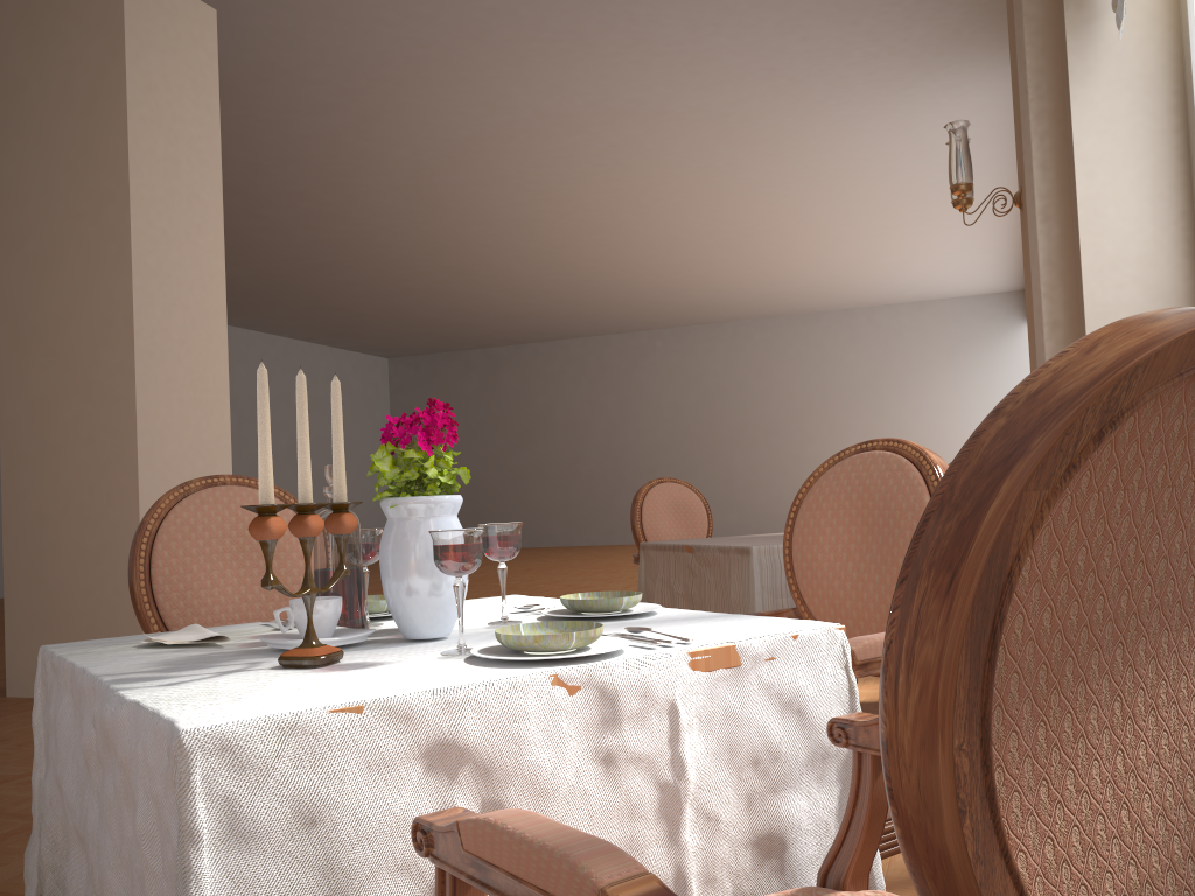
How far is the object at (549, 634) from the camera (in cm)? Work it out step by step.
Edge pixels: (495, 635), (601, 635)
Real size ≈ 11.4 cm
Size in the image = 601 − 495 = 106 px
Focal length ≈ 1030 px
Distance = focal length × real size ÷ size in the image = 1030 × 11.4 ÷ 106 = 110.8 cm
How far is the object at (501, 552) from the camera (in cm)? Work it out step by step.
Edge pixels: (501, 522), (507, 623)
Real size ≈ 13.6 cm
Size in the image = √((507 − 501)² + (623 − 522)²) = 101 px
Distance = focal length × real size ÷ size in the image = 1030 × 13.6 ÷ 101 = 138.7 cm
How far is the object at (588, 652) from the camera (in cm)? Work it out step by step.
Edge pixels: (473, 655), (627, 645)
Real size ≈ 16.6 cm
Size in the image = √((627 − 473)² + (655 − 645)²) = 154 px
Distance = focal length × real size ÷ size in the image = 1030 × 16.6 ÷ 154 = 111.0 cm
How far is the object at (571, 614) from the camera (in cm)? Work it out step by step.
Edge pixels: (542, 614), (661, 607)
Real size ≈ 16.8 cm
Size in the image = √((661 − 542)² + (614 − 607)²) = 119 px
Distance = focal length × real size ÷ size in the image = 1030 × 16.8 ÷ 119 = 145.4 cm
